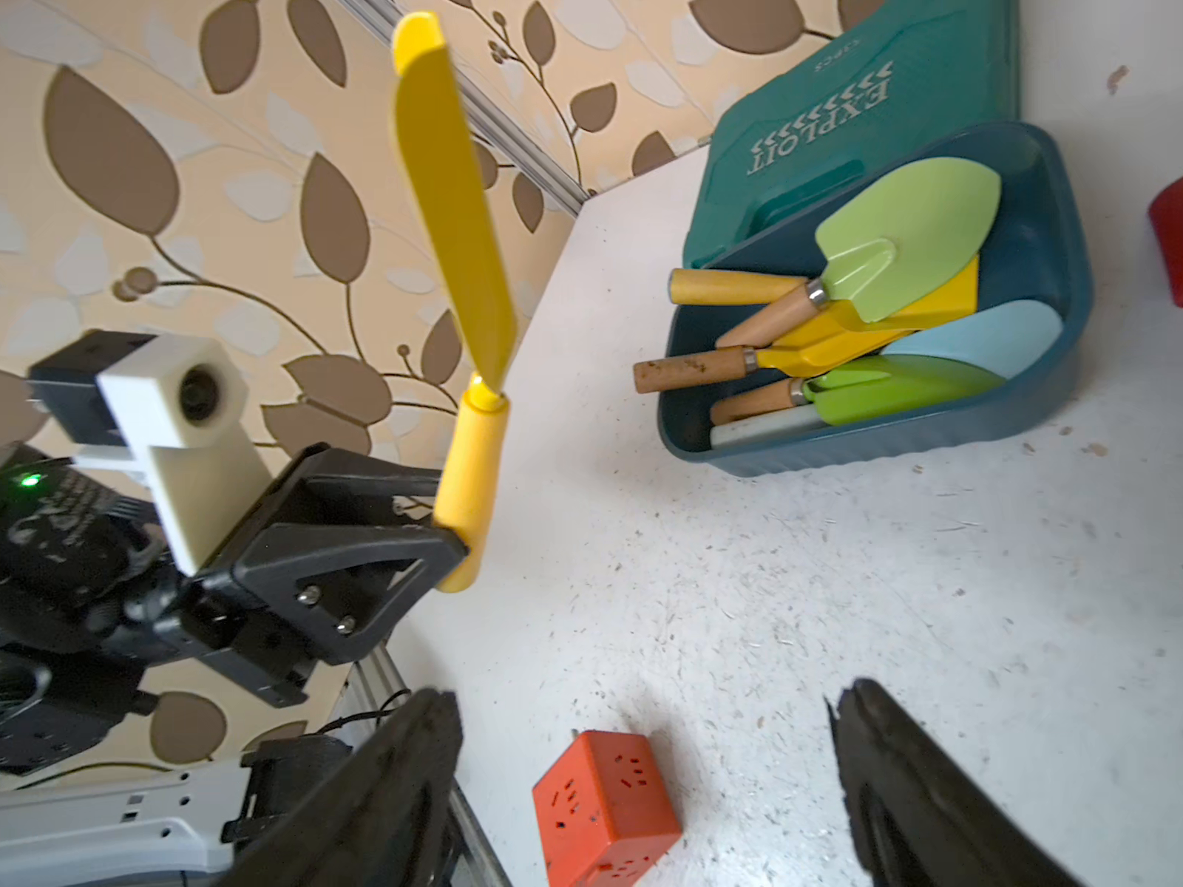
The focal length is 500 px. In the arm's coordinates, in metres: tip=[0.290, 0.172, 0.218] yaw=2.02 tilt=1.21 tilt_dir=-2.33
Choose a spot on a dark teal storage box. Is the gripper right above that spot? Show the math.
Dark teal storage box: at (995, 143)
Going straight down, the gripper lands at: (958, 767)
Error right in the image ≈ 0.117 m
Error up in the image ≈ 0.257 m
Image right, in the arm's axes = (cos(yaw), sin(yaw)) = (cos(2.02), sin(2.02)) = (-0.434, 0.901)
Image up, in the arm's axes = (-sin(yaw), cos(yaw)) = (-0.901, -0.434)
Move = error right * image right + error up * image up = 0.117 * (-0.434, 0.901) + 0.257 * (-0.901, -0.434) = (-0.282, -0.006) m
Target = tip + move = (0.290, 0.172) + (-0.282, -0.006) = (0.008, 0.166) m
Distance to move = sqrt((-0.282)^2 + (-0.006)^2) = 0.282 m
Lined up (within 0.02 m)? 0.282 >= 0.02, so no
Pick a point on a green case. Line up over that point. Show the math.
Green case: at (916, 75)
Going straight down, the gripper lands at: (958, 767)
Error right in the image ≈ 0.104 m (measured parallel to the ground, though from here the point appears left of the landing spot)
Error up in the image ≈ 0.343 m
Image right, in the arm's axes = (cos(yaw), sin(yaw)) = (cos(2.02), sin(2.02)) = (-0.434, 0.901)
Image up, in the arm's axes = (-sin(yaw), cos(yaw)) = (-0.901, -0.434)
Move = error right * image right + error up * image up = 0.104 * (-0.434, 0.901) + 0.343 * (-0.901, -0.434) = (-0.354, -0.055) m
Target = tip + move = (0.290, 0.172) + (-0.354, -0.055) = (-0.064, 0.117) m
Distance to move = sqrt((-0.354)^2 + (-0.055)^2) = 0.358 m
Lined up to begin with (within 0.02 m)? 0.358 >= 0.02, so no
